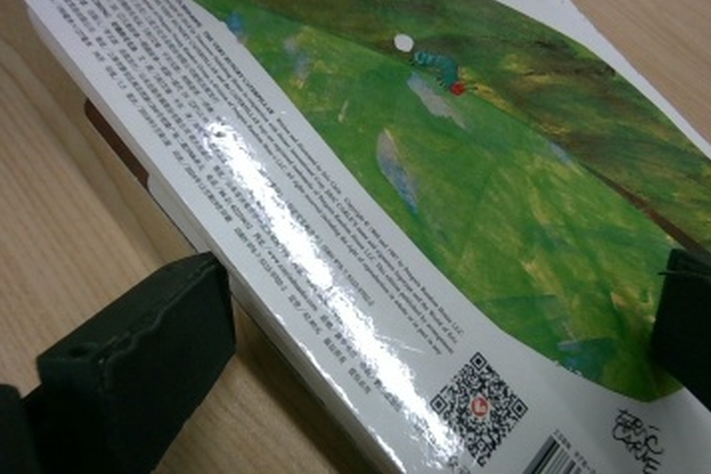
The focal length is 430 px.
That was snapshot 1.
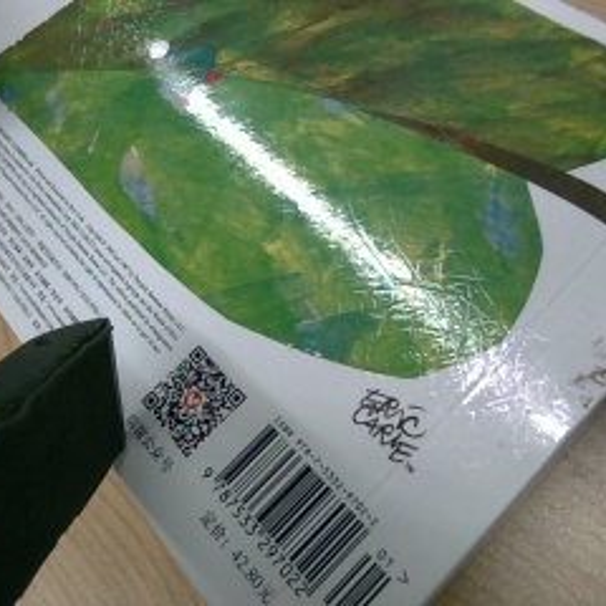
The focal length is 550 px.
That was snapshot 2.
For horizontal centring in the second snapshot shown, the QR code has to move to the right.
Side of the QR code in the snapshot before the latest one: right.
